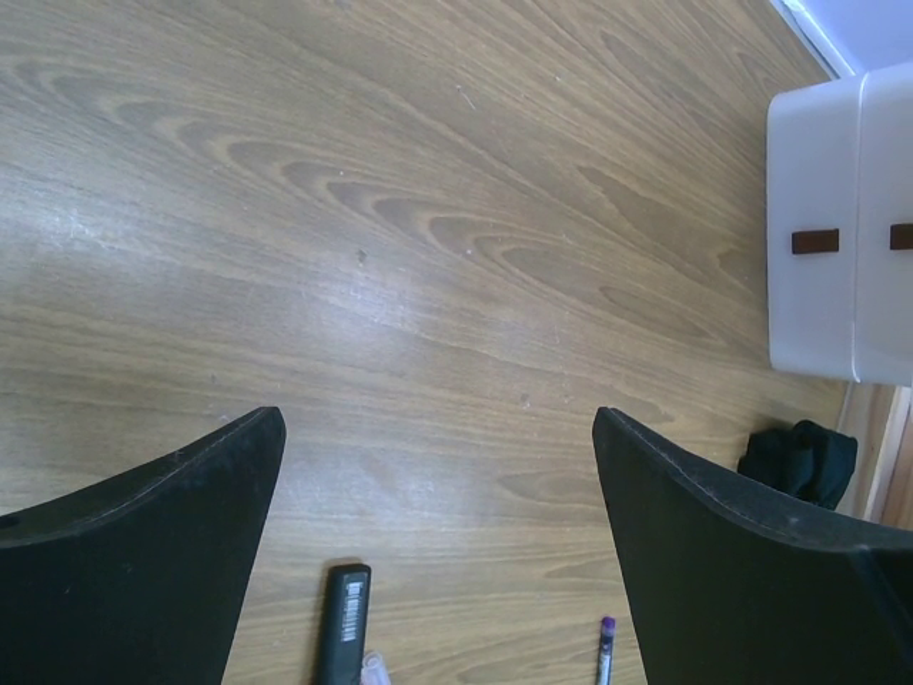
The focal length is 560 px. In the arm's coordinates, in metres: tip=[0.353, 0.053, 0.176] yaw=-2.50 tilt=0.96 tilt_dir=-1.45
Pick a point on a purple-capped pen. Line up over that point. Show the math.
Purple-capped pen: pixel (607, 635)
Spot straight below the gripper: (263, 365)
Offset right in the picture ≈ 0.270 m
Offset up in the picture ≈ -0.244 m
Picture right, in the arm's axes = (cos(yaw), sin(yaw)) = (cos(-2.50), sin(-2.50)) = (-0.801, -0.598)
Picture up, in the arm's axes = (-sin(yaw), cos(yaw)) = (0.598, -0.801)
Move = offset right × picture right + offset up × picture up = 0.270 × (-0.801, -0.598) + (-0.244) × (0.598, -0.801) = (-0.362, 0.034) m
Target = tip + move = (0.353, 0.053) + (-0.362, 0.034) = (-0.009, 0.087) m
Length of the move = √((-0.362)² + 0.034²) = 0.364 m
Lined up already (within 0.02 m)? 0.364 ≥ 0.02, so no
